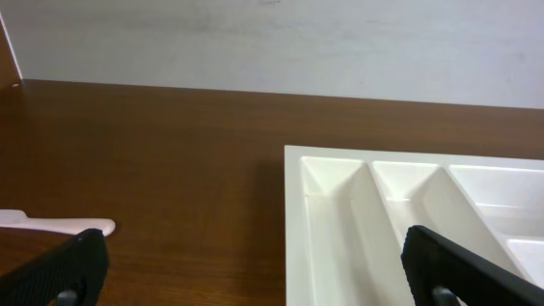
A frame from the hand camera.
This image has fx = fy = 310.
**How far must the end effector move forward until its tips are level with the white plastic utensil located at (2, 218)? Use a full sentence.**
Projected onto the approach axis, the distance from the fingertips to the white plastic utensil located at (2, 218) comes to 17.8 centimeters.

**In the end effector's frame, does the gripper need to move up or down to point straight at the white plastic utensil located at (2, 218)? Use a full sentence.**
In the gripper's frame, the vertical direction toward the white plastic utensil located at (2, 218) is down.

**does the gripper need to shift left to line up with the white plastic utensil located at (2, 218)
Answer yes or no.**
yes

